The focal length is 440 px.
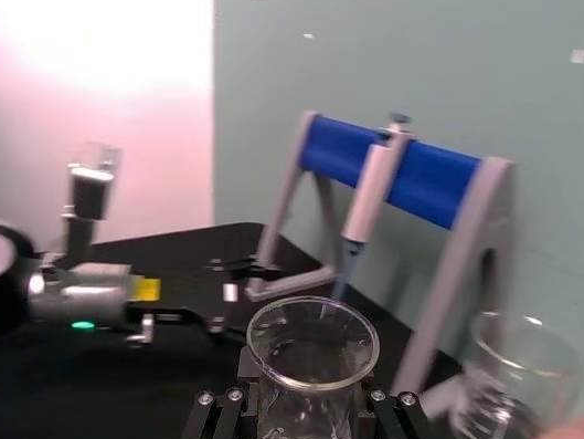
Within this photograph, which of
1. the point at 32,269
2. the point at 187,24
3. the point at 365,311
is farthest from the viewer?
the point at 187,24

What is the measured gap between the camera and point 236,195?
1052 millimetres

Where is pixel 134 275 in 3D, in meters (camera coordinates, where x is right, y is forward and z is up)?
(-0.147, 0.400, -0.052)

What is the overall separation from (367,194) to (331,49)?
1.067 ft

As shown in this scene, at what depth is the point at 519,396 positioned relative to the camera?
0.373m

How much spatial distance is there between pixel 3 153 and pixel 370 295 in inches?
31.98

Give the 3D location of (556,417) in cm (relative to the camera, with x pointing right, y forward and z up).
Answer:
(23.5, 38.5, -17.5)

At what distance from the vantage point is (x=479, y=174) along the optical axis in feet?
1.228

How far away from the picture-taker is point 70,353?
49.6 cm

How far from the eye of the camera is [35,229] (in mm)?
996

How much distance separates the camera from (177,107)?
41.39 inches

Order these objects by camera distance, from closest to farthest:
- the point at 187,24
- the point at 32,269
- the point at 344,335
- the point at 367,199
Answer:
the point at 344,335 < the point at 32,269 < the point at 367,199 < the point at 187,24

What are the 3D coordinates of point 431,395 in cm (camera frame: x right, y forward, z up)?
(14.9, 46.6, -18.9)

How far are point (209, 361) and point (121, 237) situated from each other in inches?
27.50

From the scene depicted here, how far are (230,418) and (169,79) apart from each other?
99.9cm

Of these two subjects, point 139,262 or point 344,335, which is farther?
point 139,262

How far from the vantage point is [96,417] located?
41.6cm

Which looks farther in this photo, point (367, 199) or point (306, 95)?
point (306, 95)

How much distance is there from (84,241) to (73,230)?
1.6 cm

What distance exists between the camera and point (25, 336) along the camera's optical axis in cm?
51.6

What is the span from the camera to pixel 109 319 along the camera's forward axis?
14.77 inches

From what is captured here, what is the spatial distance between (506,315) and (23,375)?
0.511 metres

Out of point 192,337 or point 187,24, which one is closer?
point 192,337
